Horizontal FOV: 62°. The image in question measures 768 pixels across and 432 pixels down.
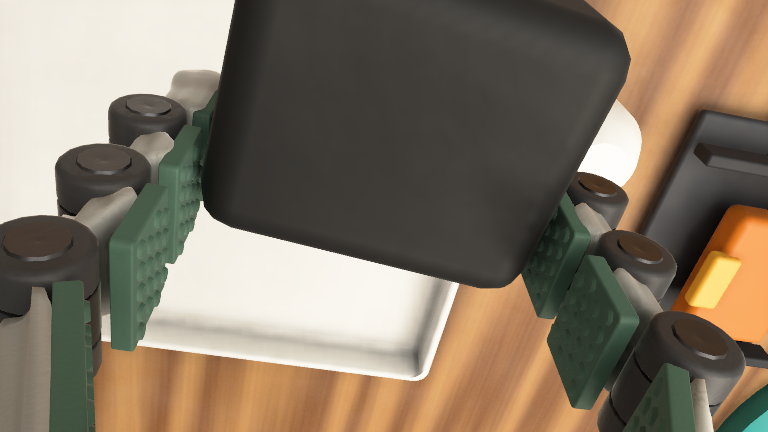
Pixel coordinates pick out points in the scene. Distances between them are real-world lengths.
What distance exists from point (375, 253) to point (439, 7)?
1.94 inches

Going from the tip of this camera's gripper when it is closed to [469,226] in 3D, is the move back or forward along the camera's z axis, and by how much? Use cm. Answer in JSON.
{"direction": "back", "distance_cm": 2.6}

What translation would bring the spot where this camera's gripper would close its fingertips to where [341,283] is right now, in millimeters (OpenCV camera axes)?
(-26, 56, 279)

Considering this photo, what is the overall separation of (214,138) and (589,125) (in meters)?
0.068

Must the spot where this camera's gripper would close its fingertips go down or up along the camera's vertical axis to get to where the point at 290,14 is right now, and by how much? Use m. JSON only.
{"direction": "up", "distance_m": 0.022}

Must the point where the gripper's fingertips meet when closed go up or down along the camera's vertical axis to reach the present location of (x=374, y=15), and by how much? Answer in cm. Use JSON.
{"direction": "up", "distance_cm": 2.2}

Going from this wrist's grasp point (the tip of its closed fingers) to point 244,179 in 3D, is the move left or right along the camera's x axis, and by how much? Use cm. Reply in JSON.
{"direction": "left", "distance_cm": 2.3}

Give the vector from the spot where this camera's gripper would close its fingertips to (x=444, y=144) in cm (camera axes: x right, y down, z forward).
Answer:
(1.4, -0.3, -3.5)

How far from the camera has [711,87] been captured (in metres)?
0.369

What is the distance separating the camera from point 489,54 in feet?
0.346

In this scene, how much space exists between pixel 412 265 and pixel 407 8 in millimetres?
51

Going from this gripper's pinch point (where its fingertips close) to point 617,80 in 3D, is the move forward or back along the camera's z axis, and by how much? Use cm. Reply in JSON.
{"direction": "back", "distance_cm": 4.0}

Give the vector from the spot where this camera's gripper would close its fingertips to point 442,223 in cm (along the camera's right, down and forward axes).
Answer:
(1.4, 1.2, -2.6)

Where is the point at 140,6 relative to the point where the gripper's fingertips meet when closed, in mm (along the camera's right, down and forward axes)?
(-123, -98, 180)

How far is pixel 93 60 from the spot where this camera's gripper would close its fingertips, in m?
0.258

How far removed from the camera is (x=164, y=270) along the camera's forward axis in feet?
0.370

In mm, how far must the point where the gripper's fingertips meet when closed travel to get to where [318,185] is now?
33

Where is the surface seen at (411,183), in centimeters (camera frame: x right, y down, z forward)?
(0.5, -0.6, 11.8)

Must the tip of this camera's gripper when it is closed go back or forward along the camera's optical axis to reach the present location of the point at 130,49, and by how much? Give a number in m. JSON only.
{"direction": "forward", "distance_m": 0.191}

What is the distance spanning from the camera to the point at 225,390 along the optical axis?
0.487 m
